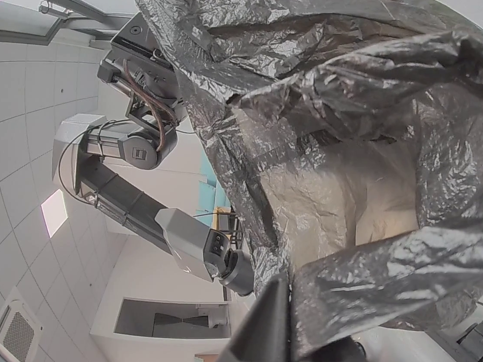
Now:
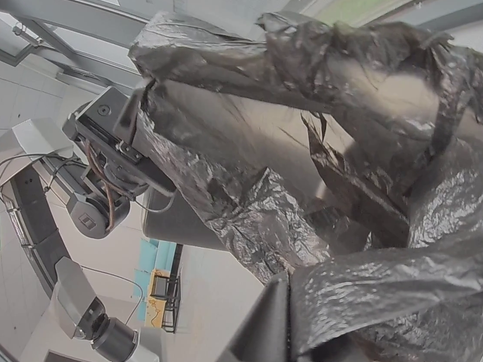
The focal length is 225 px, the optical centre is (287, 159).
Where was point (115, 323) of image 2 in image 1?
[243, 256]
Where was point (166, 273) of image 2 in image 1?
[227, 210]
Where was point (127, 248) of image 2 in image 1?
[187, 191]
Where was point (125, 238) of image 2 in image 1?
[184, 183]
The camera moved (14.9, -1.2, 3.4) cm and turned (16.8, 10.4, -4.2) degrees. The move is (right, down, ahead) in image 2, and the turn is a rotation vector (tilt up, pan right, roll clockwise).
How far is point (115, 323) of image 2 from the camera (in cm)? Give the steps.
In image 1: (243, 256)
Lens distortion: too large to triangulate
Depth by eye ≈ 31.0 cm
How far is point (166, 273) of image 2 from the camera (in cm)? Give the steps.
In image 1: (227, 210)
Lens distortion: too large to triangulate
Depth by eye ≈ 305.2 cm
